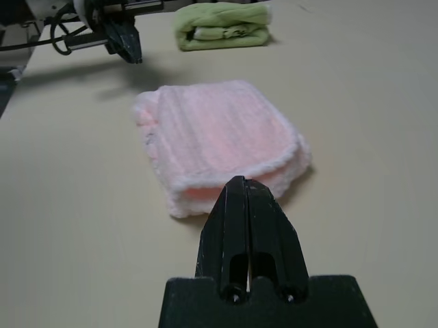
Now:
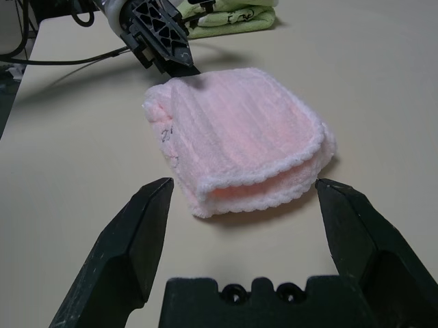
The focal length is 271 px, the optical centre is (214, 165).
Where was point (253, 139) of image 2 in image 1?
[231, 146]
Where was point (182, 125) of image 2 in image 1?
[165, 129]
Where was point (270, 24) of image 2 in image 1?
[263, 41]
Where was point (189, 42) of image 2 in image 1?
[184, 52]
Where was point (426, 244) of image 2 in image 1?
[386, 252]
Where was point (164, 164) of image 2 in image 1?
[147, 165]
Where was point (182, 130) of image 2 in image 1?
[164, 134]
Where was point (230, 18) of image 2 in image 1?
[225, 33]
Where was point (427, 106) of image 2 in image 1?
[403, 124]
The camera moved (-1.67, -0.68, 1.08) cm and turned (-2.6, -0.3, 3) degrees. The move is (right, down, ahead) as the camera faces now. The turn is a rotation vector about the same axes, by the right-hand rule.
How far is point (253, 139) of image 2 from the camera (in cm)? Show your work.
Match in image 1: (231, 146)
Lens distortion: small
Corrected for the turn = (231, 146) rotated by (2.6, 0.3, -3) degrees = (231, 133)
Shift in x = 231 - 253 = -22 px
Pixels from centre = 231 - 214 = 17 px
Depth = (focal length × move right - pixels from centre × move ahead) / shift = (271 × (-1.67) - 17 × 1.08) / (-22) = (-452.57 - 18.36) / (-22) = -470.93 / (-22) = 21.4 cm
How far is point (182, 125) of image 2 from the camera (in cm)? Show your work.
Match in image 1: (165, 129)
Lens distortion: small
Corrected for the turn = (165, 129) rotated by (2.6, 0.3, -3) degrees = (164, 119)
Shift in x = 164 - 182 = -18 px
Pixels from centre = 164 - 214 = -50 px
Depth = (focal length × move right - pixels from centre × move ahead) / shift = (271 × (-1.67) - (-50) × 1.08) / (-18) = (-452.57 - (-54)) / (-18) = -398.57 / (-18) = 22.1 cm
